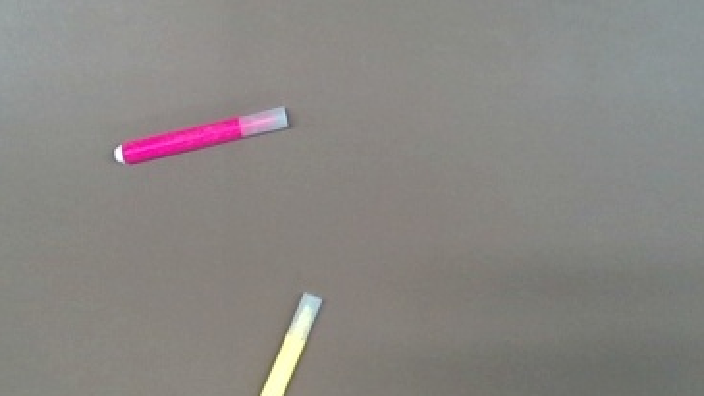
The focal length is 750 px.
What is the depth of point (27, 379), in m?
0.599
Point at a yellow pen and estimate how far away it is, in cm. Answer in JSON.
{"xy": [284, 373], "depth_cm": 59.0}
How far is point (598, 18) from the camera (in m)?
0.553
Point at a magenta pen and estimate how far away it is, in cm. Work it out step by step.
Location: (201, 136)
Opposite edges: (114, 157), (289, 115)
Size in the image = √((289 − 114)² + (157 − 115)²) = 180 px
Physical size ≈ 13.7 cm
Depth = focal length × physical size ÷ size in the image = 750 × 13.7 ÷ 180 = 57.1 cm
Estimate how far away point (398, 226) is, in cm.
57.5
